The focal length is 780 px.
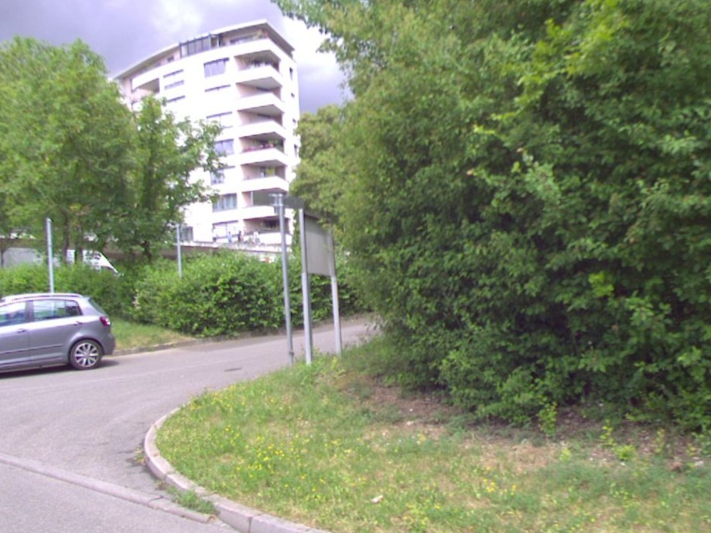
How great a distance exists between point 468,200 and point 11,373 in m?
11.8

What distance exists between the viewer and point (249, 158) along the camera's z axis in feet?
259

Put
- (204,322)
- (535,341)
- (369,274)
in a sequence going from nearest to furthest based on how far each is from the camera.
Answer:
(535,341) < (369,274) < (204,322)

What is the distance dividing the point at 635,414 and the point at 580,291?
1.06 metres

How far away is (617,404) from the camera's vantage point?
6329 millimetres

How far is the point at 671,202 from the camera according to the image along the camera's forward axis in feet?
16.7

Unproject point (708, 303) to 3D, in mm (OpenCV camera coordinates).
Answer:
(2934, 301, 6493)

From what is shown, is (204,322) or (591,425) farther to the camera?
(204,322)

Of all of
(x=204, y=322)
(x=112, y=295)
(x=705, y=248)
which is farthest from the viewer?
(x=112, y=295)

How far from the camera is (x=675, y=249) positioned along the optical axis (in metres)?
5.44

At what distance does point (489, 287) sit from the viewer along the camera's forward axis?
681 cm

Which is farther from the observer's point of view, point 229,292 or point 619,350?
point 229,292

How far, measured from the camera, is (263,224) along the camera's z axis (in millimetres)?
80072

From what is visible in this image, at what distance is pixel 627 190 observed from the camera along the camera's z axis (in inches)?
217

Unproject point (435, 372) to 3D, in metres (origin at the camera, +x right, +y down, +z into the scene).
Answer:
(0.79, 1.02, 7.64)

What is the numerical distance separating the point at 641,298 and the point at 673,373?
1162 millimetres

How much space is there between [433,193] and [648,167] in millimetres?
1873

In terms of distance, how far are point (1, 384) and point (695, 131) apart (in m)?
14.0

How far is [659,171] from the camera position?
537 cm

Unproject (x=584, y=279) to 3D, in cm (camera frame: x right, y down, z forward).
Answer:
(192, 11, 657)

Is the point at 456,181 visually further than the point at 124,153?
No

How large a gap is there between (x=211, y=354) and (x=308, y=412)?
35.7ft

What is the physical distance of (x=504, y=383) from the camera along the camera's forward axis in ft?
22.0
